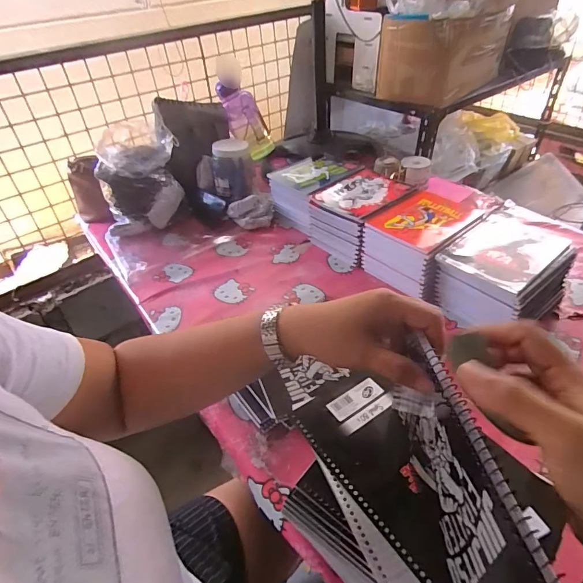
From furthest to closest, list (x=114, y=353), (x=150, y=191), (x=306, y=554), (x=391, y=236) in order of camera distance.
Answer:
(x=150, y=191)
(x=391, y=236)
(x=306, y=554)
(x=114, y=353)

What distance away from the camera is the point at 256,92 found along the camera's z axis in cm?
133.5

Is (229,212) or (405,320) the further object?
(229,212)

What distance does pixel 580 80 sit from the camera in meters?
1.758

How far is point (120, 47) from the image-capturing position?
104.5 cm

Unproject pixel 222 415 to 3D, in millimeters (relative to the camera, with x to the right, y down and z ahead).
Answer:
(-108, 194, 628)

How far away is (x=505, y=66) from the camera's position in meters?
1.339

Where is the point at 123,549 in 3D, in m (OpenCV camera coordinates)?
(-0.108, 0.165, 0.256)

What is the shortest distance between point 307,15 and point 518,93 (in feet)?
3.353

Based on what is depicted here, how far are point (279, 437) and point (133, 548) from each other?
13.43 inches

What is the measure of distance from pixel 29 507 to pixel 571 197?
2.009m

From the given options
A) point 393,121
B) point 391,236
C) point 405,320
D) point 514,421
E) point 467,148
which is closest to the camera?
point 514,421

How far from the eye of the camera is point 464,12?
1.013 m

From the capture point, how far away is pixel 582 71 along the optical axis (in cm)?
174.4

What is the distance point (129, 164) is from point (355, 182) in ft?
1.710

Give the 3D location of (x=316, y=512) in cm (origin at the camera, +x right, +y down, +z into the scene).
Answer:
(2.3, 20.3, 36.8)

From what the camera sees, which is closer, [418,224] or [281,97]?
[418,224]

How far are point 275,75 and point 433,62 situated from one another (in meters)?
0.515

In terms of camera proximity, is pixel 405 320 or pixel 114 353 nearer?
pixel 405 320

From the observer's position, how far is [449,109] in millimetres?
1183

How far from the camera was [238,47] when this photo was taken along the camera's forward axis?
1215 millimetres

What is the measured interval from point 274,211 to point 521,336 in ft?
2.800

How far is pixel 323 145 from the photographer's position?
1258 mm
